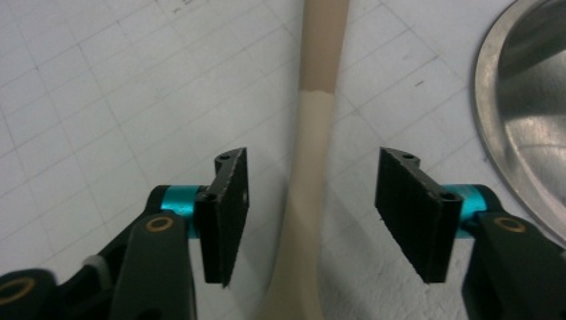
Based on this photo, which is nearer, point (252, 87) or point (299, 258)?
point (299, 258)

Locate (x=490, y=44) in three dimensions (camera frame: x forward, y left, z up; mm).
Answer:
(132, -95, 53)

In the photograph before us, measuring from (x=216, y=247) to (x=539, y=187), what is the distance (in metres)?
0.122

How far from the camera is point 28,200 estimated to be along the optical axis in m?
0.130

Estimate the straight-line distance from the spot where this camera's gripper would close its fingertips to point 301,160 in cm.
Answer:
1.2

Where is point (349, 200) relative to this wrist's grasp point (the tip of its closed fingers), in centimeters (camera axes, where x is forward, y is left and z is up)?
(0.6, -1.8, -1.0)

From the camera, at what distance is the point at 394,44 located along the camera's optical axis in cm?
13.9

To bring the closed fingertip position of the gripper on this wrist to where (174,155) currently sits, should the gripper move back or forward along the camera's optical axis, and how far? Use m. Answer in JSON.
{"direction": "forward", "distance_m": 0.018}

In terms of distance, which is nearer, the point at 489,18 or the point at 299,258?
the point at 299,258

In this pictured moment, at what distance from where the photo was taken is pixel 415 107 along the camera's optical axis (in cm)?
12.8

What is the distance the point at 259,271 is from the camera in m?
0.113

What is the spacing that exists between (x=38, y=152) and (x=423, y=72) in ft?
0.608

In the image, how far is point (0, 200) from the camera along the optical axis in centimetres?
13.2

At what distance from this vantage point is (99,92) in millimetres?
145

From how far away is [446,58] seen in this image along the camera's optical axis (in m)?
0.134

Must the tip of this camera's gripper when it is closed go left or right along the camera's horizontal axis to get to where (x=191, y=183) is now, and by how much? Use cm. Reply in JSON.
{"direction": "left", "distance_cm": 4.9}

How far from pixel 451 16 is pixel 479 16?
0.042 ft

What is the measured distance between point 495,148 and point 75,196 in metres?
0.181

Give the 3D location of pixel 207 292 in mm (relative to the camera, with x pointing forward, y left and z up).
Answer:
(112, 29, -52)

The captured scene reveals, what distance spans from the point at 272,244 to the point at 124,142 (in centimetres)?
8.4

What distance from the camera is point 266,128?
0.430ft

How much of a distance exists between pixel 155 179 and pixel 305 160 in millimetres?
66

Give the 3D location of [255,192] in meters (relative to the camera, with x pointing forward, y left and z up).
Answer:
(0.122, 0.012, -0.014)

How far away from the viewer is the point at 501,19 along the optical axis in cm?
13.6
